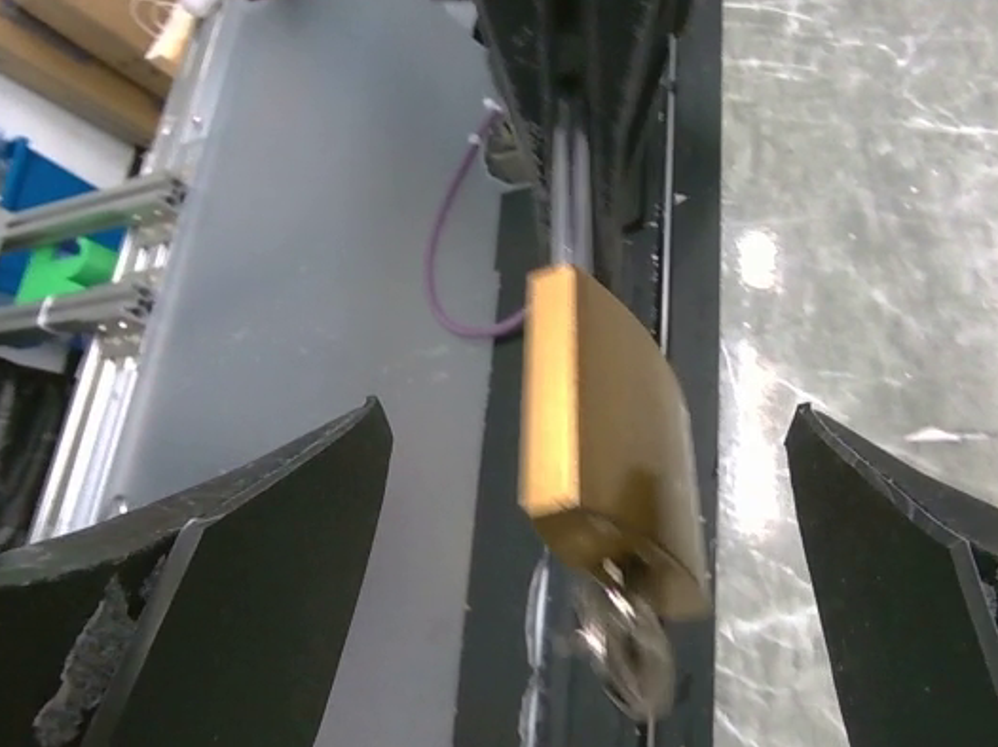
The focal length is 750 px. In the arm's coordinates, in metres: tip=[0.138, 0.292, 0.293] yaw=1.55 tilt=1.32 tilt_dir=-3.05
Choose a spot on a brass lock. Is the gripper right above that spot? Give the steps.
Brass lock: at (608, 454)
Where the gripper would land: (817, 574)
Error right in the image ≈ 0.016 m, after correcting for the viewing angle (in raw pixels, the point is left of the landing spot)
Error up in the image ≈ -0.013 m, after correcting for the viewing angle (in raw pixels, the point is above the landing spot)
Image right, in the arm's axes = (cos(yaw), sin(yaw)) = (cos(1.55), sin(1.55)) = (0.021, 1.000)
Image up, in the arm's axes = (-sin(yaw), cos(yaw)) = (-1.000, 0.021)
Move = error right * image right + error up * image up = 0.016 * (0.021, 1.000) + (-0.013) * (-1.000, 0.021) = (0.013, 0.016) m
Target = tip + move = (0.138, 0.292) + (0.013, 0.016) = (0.151, 0.308) m
Length of the move = sqrt(0.013^2 + 0.016^2) = 0.021 m
Lined up (within 0.02 m)? 0.021 >= 0.02, so no
